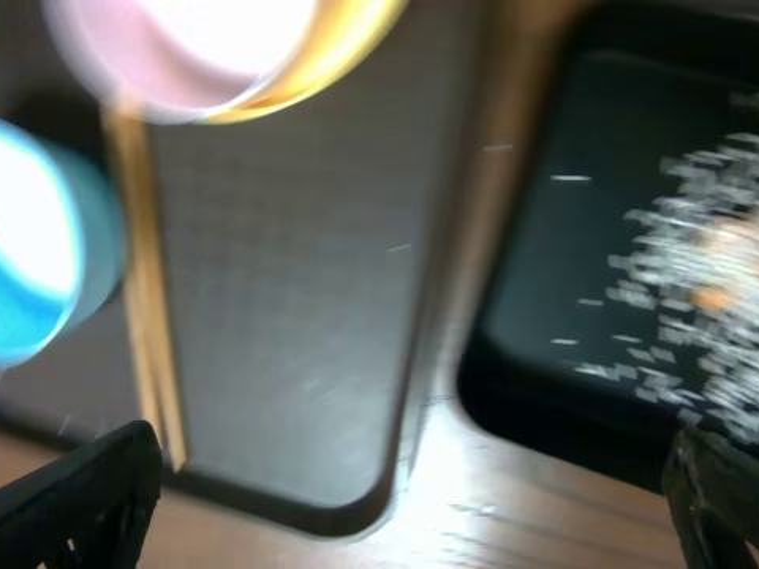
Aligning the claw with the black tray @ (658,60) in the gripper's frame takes 11.0 cm to the right and 6.7 cm up.
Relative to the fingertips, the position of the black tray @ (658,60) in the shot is higher.
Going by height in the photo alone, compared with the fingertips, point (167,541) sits lower.
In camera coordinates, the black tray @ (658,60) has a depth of 22.4 cm.
